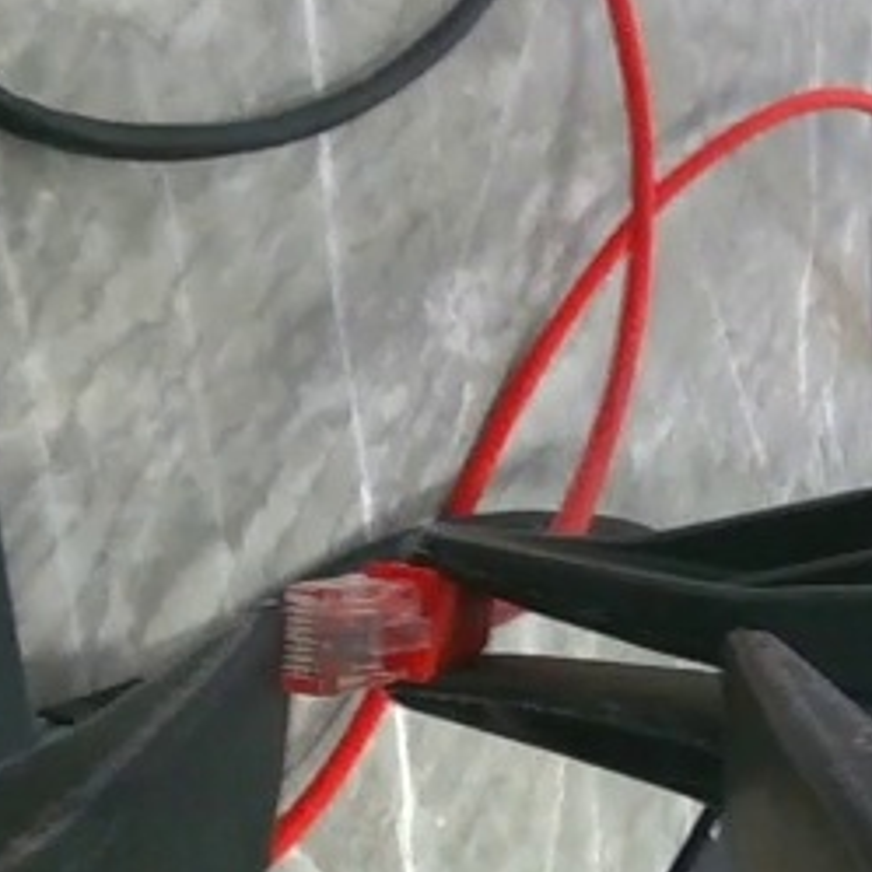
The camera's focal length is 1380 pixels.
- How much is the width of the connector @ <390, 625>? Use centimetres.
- Maybe 1.3 centimetres.
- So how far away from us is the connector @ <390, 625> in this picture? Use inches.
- The connector @ <390, 625> sits about 6.1 inches away.
